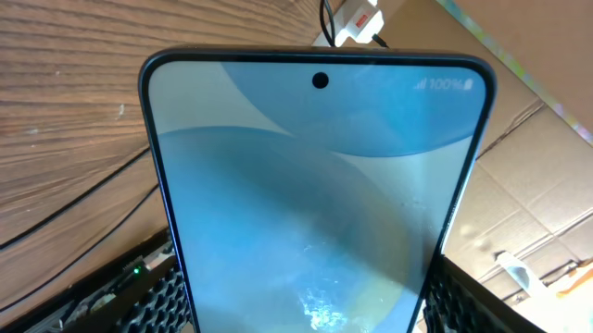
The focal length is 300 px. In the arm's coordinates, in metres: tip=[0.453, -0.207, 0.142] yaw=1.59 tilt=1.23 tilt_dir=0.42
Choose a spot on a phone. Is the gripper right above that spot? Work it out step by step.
Phone: at (315, 203)
Going straight down, the gripper lands at: (294, 273)
Gap right in the image ≈ 0.020 m
Gap up in the image ≈ 0.021 m
Image right, in the arm's axes = (cos(yaw), sin(yaw)) = (cos(1.59), sin(1.59)) = (-0.019, 1.000)
Image up, in the arm's axes = (-sin(yaw), cos(yaw)) = (-1.000, -0.019)
Move = gap right × image right + gap up × image up = 0.020 × (-0.019, 1.000) + 0.021 × (-1.000, -0.019) = (-0.021, 0.020) m
New position = tip + move = (0.453, -0.207) + (-0.021, 0.020) = (0.432, -0.187) m
Distance to move = √((-0.021)² + 0.020²) = 0.029 m
Lined up (within 0.02 m)? 0.029 ≥ 0.02, so no
